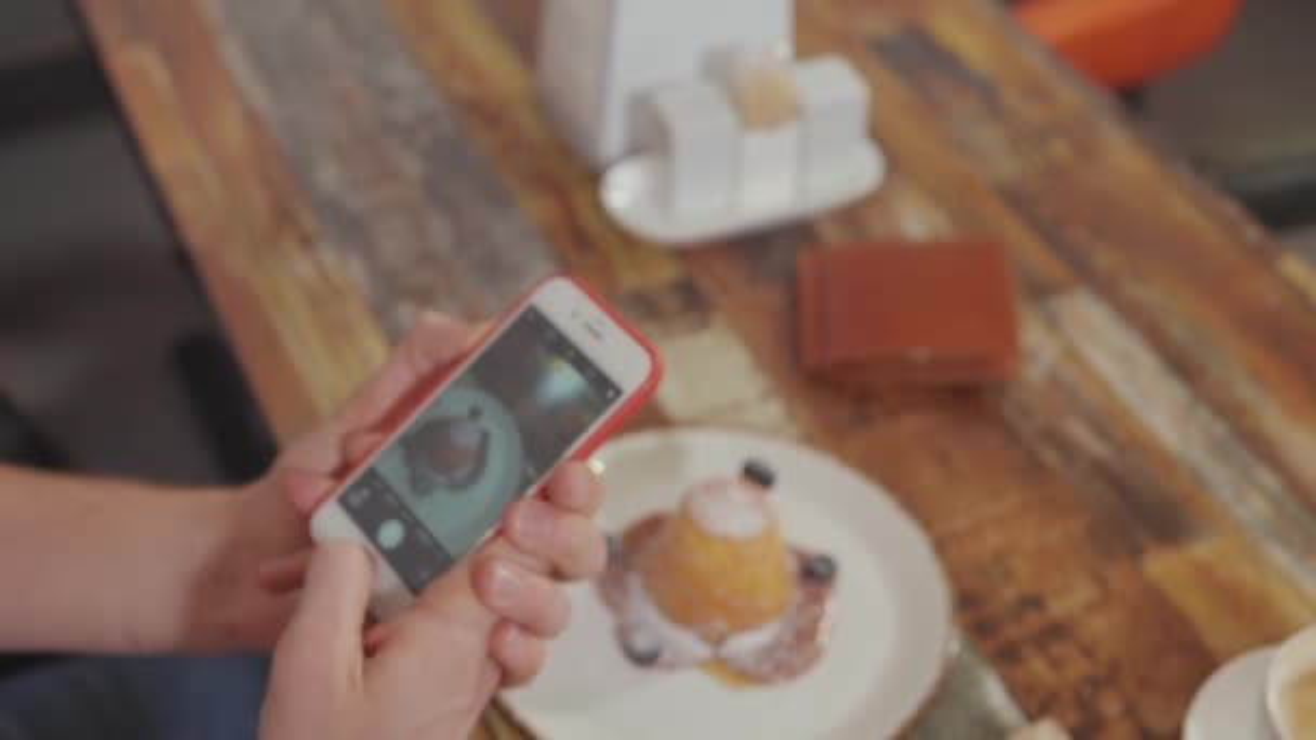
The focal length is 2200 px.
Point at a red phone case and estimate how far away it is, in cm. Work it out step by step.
Location: (483, 338)
Edge pixels: (314, 507), (652, 342)
Apparent size = √((652 − 314)² + (507 − 342)²) = 376 px
Real size ≈ 14.0 cm
Distance = focal length × real size / apparent size = 2200 × 14.0 / 376 = 81.9 cm
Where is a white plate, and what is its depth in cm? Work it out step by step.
Location: (665, 228)
Edge pixels: (607, 210), (882, 180)
Apparent size = √((882 − 607)² + (210 − 180)²) = 277 px
Real size ≈ 12.8 cm
Distance = focal length × real size / apparent size = 2200 × 12.8 / 277 = 101.7 cm
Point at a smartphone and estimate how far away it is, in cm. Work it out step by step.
Location: (490, 438)
Edge pixels: (369, 546), (620, 316)
Apparent size = √((620 − 369)² + (546 − 316)²) = 340 px
Real size ≈ 12.2 cm
Distance = focal length × real size / apparent size = 2200 × 12.2 / 340 = 78.9 cm
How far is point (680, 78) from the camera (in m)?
1.038
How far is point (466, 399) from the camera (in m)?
0.805
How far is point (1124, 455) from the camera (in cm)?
91.3
